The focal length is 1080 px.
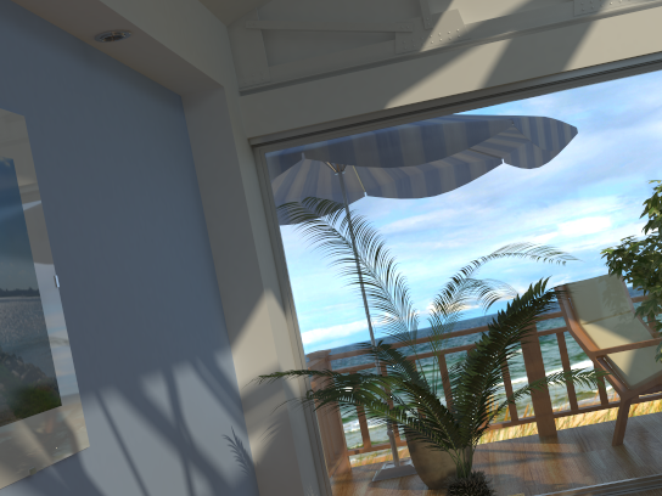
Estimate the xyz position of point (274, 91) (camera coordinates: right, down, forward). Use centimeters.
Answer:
(-27, -74, 517)

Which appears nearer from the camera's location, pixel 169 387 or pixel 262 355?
pixel 169 387

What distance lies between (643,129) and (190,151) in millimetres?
2112

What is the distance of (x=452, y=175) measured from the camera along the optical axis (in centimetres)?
518

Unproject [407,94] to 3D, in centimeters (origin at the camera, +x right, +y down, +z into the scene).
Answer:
(36, -72, 509)

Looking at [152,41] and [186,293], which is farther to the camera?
[186,293]

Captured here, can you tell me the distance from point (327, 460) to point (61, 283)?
2.46m

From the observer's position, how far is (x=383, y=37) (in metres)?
5.21

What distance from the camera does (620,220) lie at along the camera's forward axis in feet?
16.6

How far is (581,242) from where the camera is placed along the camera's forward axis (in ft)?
16.7

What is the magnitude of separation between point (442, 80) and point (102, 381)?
2482 mm

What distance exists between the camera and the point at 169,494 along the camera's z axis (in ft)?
11.9

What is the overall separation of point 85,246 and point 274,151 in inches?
81.4

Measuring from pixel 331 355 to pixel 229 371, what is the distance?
656 mm

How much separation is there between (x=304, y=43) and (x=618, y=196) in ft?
5.49

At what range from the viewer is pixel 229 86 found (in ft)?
16.5

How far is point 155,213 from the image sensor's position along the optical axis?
414cm

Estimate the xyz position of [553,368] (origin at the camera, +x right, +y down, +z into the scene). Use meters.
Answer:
(1.06, 0.58, 5.10)

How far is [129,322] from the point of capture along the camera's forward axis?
3591 millimetres

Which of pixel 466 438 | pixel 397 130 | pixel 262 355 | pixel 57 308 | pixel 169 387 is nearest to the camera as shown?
pixel 57 308

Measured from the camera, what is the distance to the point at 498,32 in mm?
5082

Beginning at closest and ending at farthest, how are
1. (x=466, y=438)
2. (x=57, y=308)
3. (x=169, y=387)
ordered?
(x=57, y=308) → (x=169, y=387) → (x=466, y=438)
